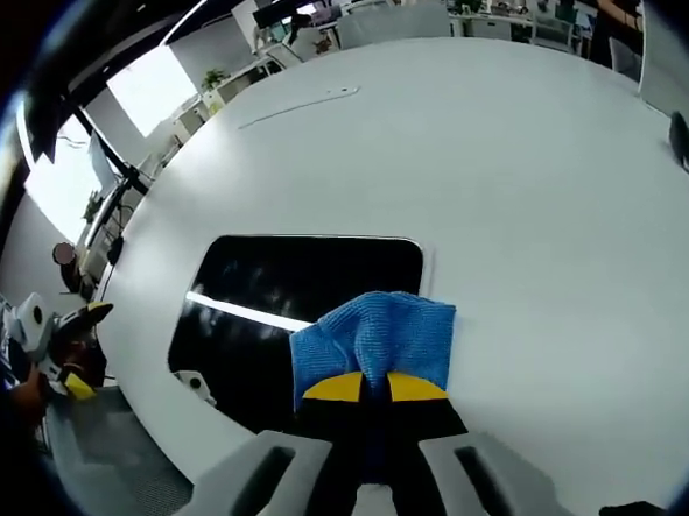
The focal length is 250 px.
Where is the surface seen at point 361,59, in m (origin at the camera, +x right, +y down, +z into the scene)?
(0.038, -0.572, 0.534)

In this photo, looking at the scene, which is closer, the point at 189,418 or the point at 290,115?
the point at 189,418

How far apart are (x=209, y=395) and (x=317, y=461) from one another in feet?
0.537

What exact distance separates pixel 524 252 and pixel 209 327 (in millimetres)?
263

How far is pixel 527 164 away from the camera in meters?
0.172

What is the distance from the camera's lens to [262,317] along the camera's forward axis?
177 millimetres

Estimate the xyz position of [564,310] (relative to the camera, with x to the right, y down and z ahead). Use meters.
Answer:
(0.141, 0.033, 0.108)

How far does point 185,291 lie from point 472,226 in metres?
0.294

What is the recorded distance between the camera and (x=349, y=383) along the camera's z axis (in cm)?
9.5

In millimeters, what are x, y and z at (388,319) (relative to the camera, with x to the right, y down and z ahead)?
(21, 30, 113)

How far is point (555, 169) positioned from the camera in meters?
0.159

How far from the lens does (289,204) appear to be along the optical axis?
243 mm

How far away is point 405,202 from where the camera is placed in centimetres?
19.4

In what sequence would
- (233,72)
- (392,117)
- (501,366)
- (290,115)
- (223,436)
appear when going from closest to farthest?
1. (501,366)
2. (223,436)
3. (392,117)
4. (290,115)
5. (233,72)

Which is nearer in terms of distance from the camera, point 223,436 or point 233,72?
point 223,436

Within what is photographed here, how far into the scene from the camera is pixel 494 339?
0.390 ft

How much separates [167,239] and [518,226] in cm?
46.3

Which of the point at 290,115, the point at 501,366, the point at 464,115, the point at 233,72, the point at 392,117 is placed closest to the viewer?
the point at 501,366

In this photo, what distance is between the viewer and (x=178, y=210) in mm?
370

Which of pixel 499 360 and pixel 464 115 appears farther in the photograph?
pixel 464 115

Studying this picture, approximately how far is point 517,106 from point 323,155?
0.275m

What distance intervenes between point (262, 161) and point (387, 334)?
1.029ft

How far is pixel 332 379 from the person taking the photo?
0.101 meters
